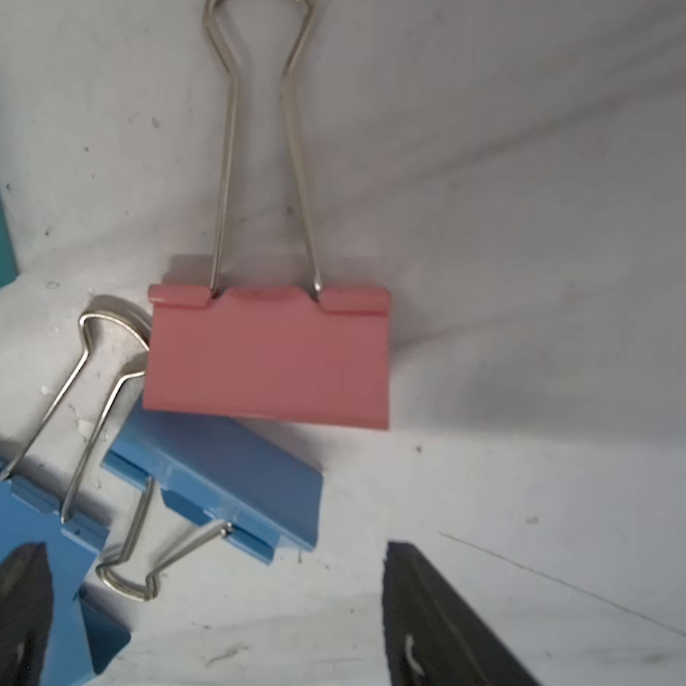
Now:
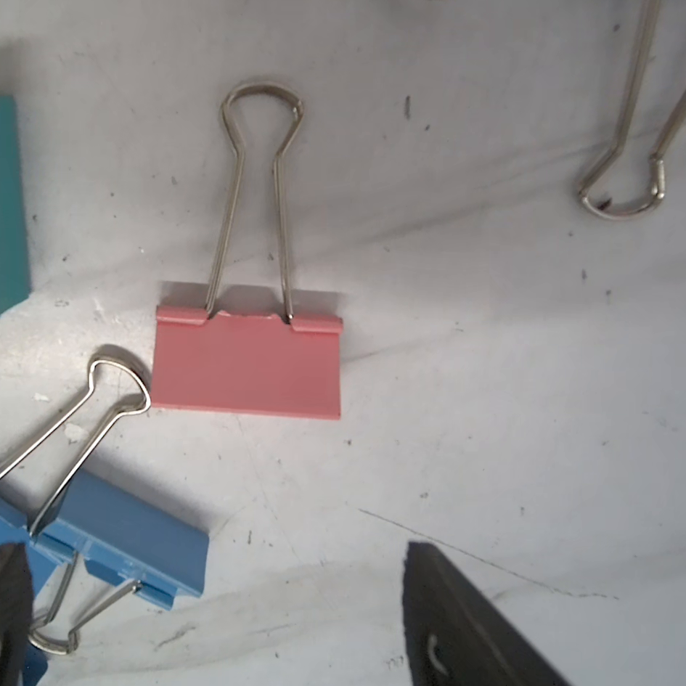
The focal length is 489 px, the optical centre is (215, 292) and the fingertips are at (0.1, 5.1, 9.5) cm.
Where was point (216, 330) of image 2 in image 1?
[225, 312]
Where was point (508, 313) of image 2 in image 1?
[662, 265]
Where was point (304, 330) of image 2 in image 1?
[337, 309]
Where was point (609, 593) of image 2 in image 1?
out of view
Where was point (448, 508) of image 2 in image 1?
[569, 539]
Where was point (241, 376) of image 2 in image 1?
[255, 367]
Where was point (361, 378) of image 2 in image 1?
[427, 367]
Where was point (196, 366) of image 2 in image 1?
[203, 357]
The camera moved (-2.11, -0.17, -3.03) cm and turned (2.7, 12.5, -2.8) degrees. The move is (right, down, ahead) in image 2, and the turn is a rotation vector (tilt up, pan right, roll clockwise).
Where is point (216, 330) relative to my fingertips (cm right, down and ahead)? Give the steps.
Match in image 1: (225, 312)
Lens distortion: small
Without the rotation = (225, 312) rotated by (-2.7, -12.5, 2.8) degrees = (115, 334)
Shift in x = 115 - 216 = -101 px
Pixels from centre = 115 - 215 = -100 px
Depth = (focal length · move right - pixels from centre · move ahead) / shift = (489 · (-2.11) - (-100) · (-3.03)) / (-101) = (-1031.79 - 303) / (-101) = -1334.79 / (-101) = 13.2 cm
Right of the camera = (x - centre x) · depth / focal length = (216 - 215) · 13.2 / 489 = 0.0 cm
Down from the camera = (y - centre y) · depth / focal length = (330 - 292) · 13.2 / 489 = 1.0 cm
Offset = (right, down, depth) - fingertips = (0.0, 1.0, 13.2) - (0.1, 5.1, 9.5) = (-0.1, -4.1, 3.7) cm
Is that point where the fingertips would close? no
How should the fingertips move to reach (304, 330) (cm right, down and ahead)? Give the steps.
Match in image 1: (337, 309)
Lens distortion: small
Without the rotation = (337, 309) rotated by (-2.7, -12.5, 2.8) degrees = (227, 335)
Shift in x = 227 - 304 = -77 px
Pixels from centre = 227 - 215 = 12 px
Depth = (focal length · move right - pixels from centre · move ahead) / shift = (489 · (-2.11) - 12 · (-3.03)) / (-77) = (-1031.79 - (-36.36)) / (-77) = -995.43 / (-77) = 12.9 cm
Right of the camera = (x - centre x) · depth / focal length = (304 - 215) · 12.9 / 489 = 2.3 cm
Down from the camera = (y - centre y) · depth / focal length = (330 - 292) · 12.9 / 489 = 1.0 cm
Offset = (right, down, depth) - fingertips = (2.3, 1.0, 12.9) - (0.1, 5.1, 9.5) = (2.2, -4.1, 3.4) cm
Is that point where the fingertips would close? no
